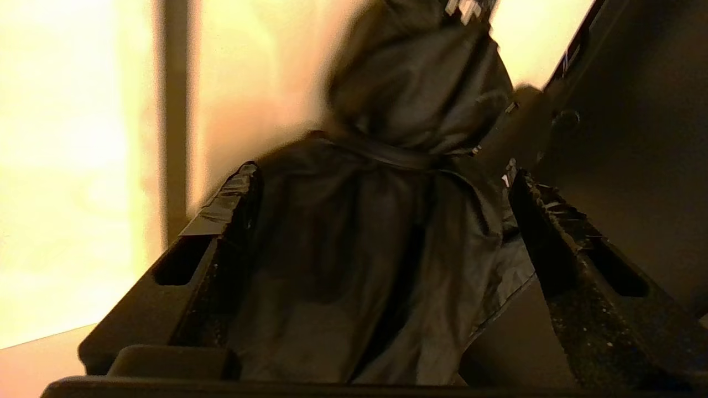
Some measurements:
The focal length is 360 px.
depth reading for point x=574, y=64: 36.7 cm.
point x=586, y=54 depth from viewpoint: 36.2 cm.
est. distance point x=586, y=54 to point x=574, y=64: 1.3 cm.
